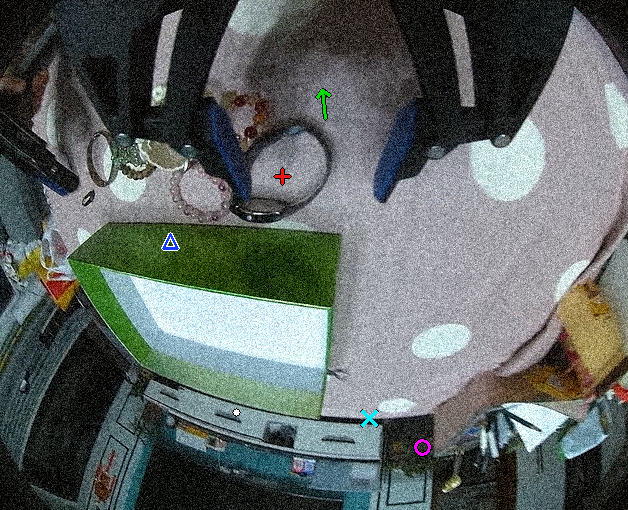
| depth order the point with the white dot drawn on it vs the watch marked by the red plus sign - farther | The point with the white dot drawn on it. |
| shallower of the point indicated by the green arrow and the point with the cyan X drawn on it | The point indicated by the green arrow. |
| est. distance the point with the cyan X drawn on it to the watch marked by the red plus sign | 1867 millimeters. |
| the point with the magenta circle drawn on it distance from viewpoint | 1235 millimeters. |
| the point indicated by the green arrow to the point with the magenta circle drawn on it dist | 2012 millimeters. |
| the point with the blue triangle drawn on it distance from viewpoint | 170 millimeters. |
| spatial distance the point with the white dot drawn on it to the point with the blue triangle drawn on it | 1867 millimeters. |
